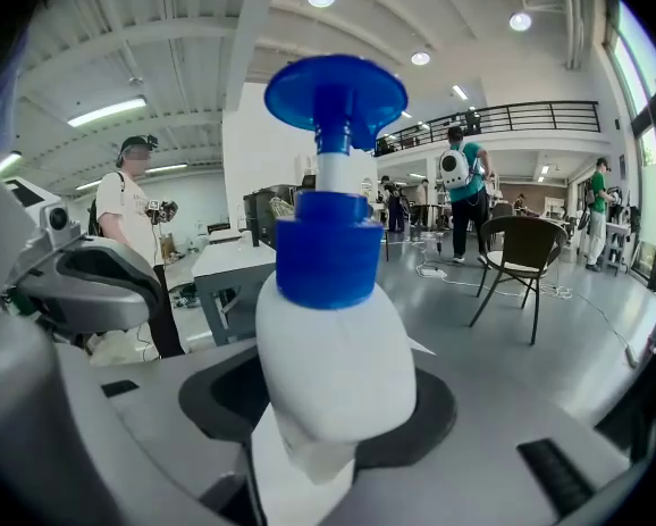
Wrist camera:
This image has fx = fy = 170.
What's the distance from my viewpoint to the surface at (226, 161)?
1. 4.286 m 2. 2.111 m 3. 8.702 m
2
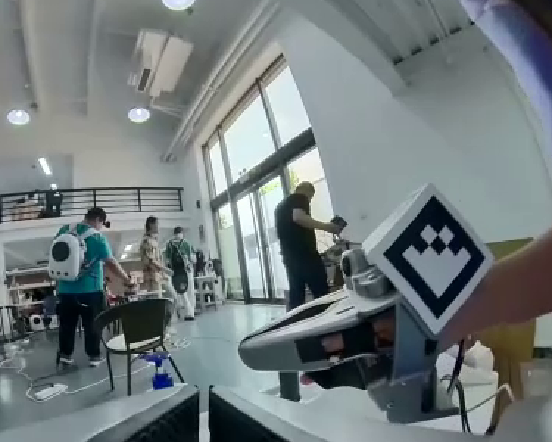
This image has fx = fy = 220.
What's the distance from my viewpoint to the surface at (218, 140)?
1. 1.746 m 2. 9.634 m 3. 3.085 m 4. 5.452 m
4
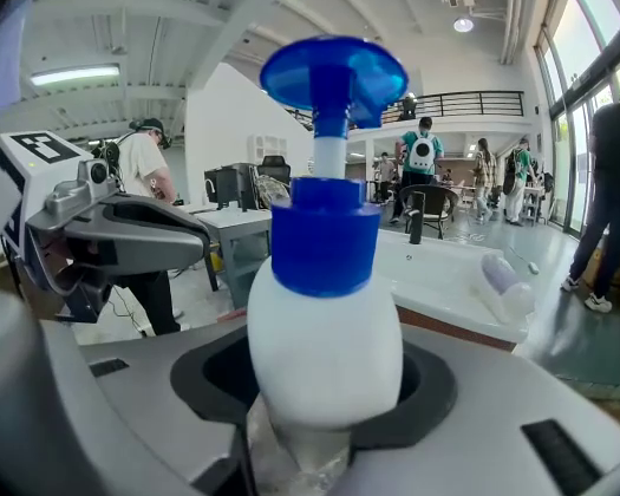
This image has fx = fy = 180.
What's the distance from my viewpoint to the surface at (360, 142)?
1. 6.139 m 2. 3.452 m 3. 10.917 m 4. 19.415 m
1
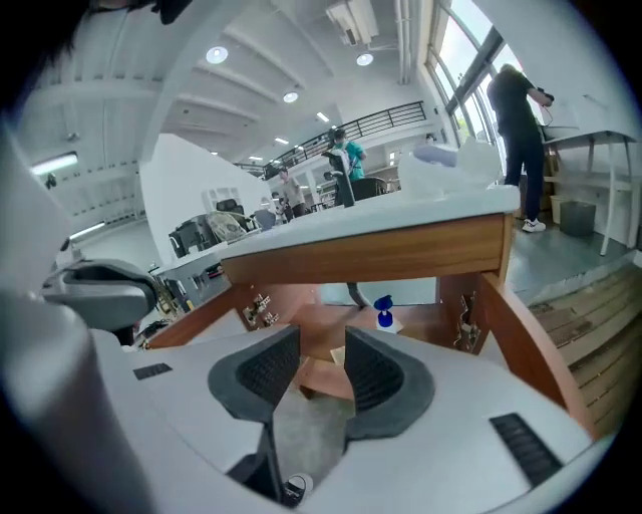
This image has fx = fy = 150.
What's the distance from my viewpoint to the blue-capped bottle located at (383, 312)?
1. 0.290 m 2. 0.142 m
1
